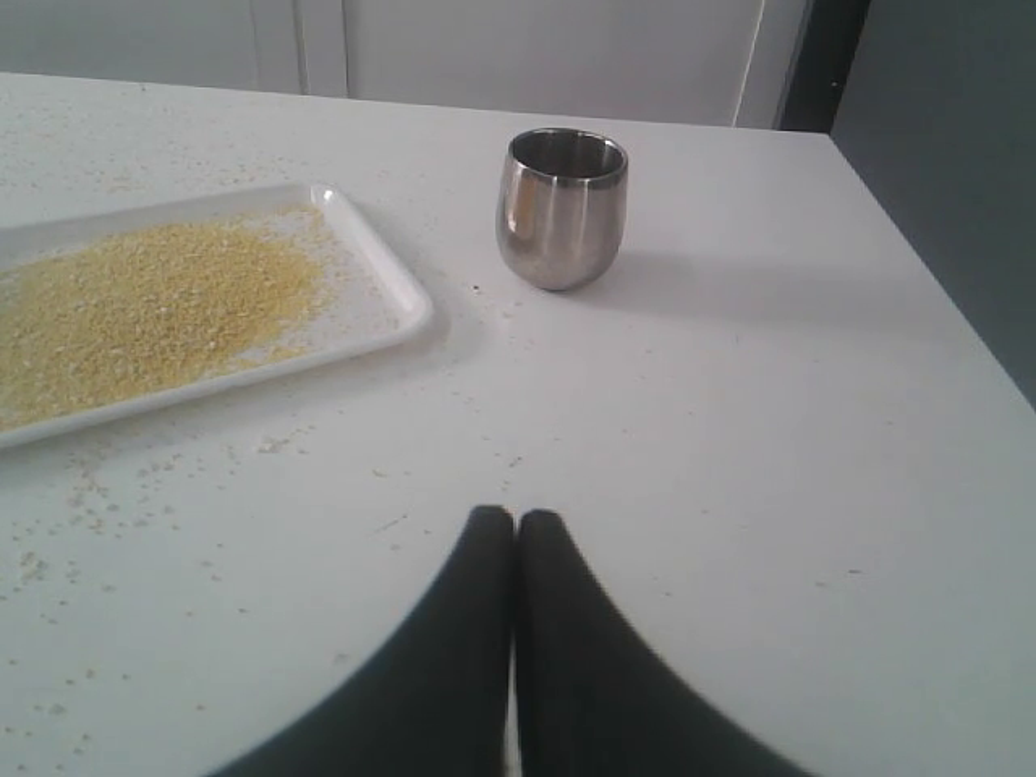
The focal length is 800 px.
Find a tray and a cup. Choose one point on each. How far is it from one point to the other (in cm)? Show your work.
Tray: pixel (376, 308), depth ≈ 44.7 cm
Cup: pixel (562, 186), depth ≈ 41.9 cm
Offset across the image ≈ 12.0 cm
Depth offset = 44.7 - 41.9 = 2.8 cm
Straight-line distance = sqrt(offset across the image^2 + depth offset^2) = sqrt(12.0^2 + 2.8^2) = 12.3 cm
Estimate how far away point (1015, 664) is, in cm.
28.7
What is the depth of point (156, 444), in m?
0.35
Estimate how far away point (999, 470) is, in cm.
36.7
